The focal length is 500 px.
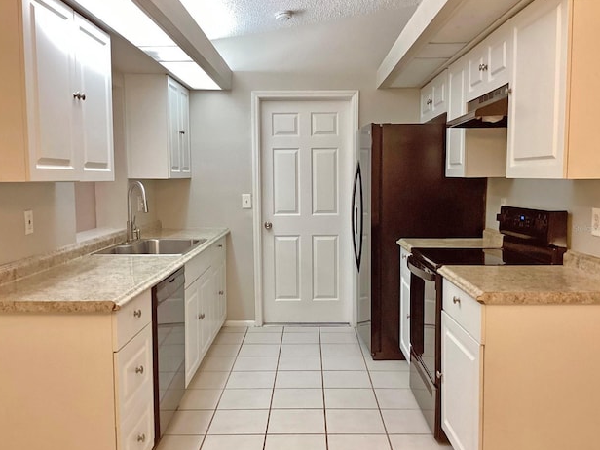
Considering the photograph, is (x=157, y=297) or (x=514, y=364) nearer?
(x=514, y=364)

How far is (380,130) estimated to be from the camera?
3444 millimetres

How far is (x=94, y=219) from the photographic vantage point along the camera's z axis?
3.50 meters

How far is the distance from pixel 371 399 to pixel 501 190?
5.14 feet

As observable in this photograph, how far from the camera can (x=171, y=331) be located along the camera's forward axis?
257 cm

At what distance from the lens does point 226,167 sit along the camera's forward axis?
4313 millimetres

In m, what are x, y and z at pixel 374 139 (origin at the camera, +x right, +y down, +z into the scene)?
(0.52, -0.59, 3.46)

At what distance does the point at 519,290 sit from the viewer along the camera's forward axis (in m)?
1.90

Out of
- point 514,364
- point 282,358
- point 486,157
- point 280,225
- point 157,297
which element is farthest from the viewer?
point 280,225

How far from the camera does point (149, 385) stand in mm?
2227

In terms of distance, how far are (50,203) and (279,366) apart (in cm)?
186

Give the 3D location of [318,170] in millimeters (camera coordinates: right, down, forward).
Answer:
(159, -476, 4375)

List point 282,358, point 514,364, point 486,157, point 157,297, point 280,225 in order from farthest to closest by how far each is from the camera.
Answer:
point 280,225 → point 282,358 → point 486,157 → point 157,297 → point 514,364

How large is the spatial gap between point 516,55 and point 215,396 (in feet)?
8.08

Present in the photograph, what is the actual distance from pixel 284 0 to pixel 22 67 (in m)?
2.13

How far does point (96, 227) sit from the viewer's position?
138 inches

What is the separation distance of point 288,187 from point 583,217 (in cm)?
254

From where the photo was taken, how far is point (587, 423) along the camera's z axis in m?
1.89

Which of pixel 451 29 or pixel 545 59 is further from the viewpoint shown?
pixel 451 29

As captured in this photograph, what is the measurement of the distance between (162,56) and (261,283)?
2139 millimetres

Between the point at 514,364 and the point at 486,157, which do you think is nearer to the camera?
the point at 514,364

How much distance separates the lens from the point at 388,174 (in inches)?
136

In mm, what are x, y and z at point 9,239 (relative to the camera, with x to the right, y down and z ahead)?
(-1256, 61, 2139)
